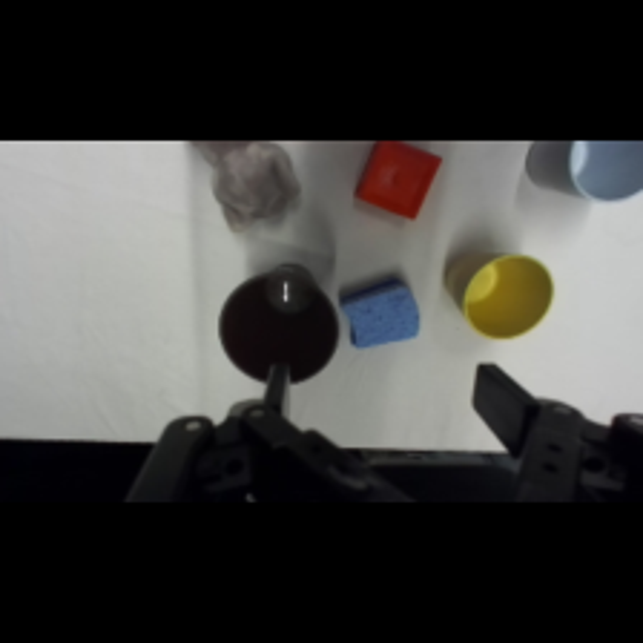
Q: Guess how far pixel column 144, row 165 is from the lens.
a) 7.9 in
b) 13.7 in
c) 23.6 in
A: b) 13.7 in
Q: Order pixel column 167, row 176 and pixel column 87, row 357 by distance to the camera: which is closest?
a) pixel column 167, row 176
b) pixel column 87, row 357
A: a) pixel column 167, row 176
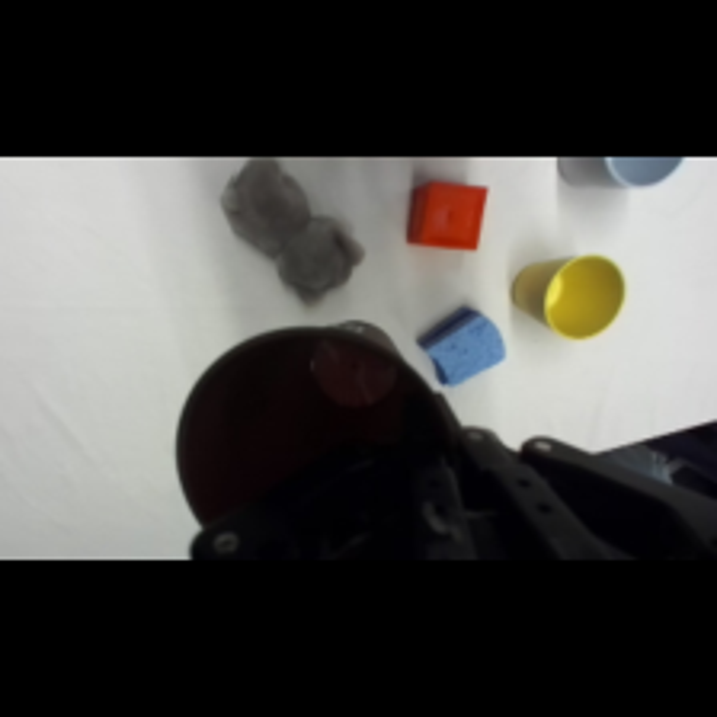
Q: Guess how far pixel column 468, row 280 is from the lens.
a) 126.1 in
b) 32.8 in
c) 64.3 in
d) 16.8 in
A: d) 16.8 in
Q: Order pixel column 312, row 235 and pixel column 296, row 318 by distance to the camera: which is closest?
a) pixel column 312, row 235
b) pixel column 296, row 318
A: a) pixel column 312, row 235
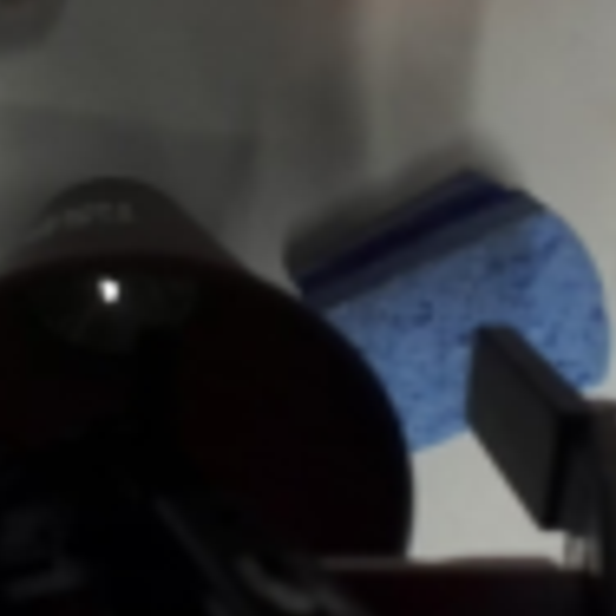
Q: Guess how far pixel column 534, row 252 is from the lens.
a) 33.7 in
b) 17.2 in
c) 8.7 in
A: c) 8.7 in
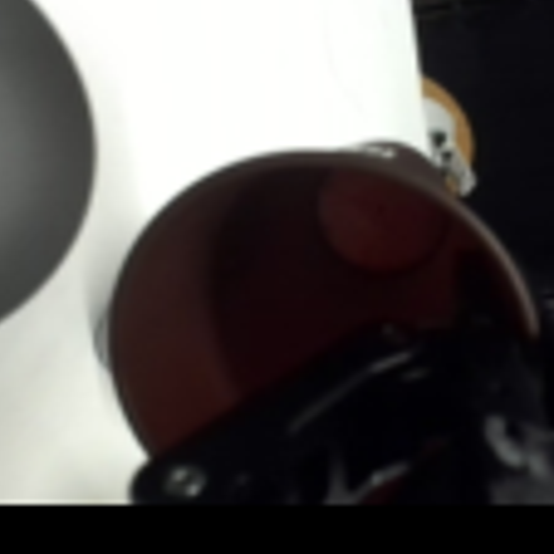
Q: Guess how far pixel column 110, row 139 is from the lens.
a) 3.6 in
b) 7.4 in
c) 14.9 in
A: c) 14.9 in
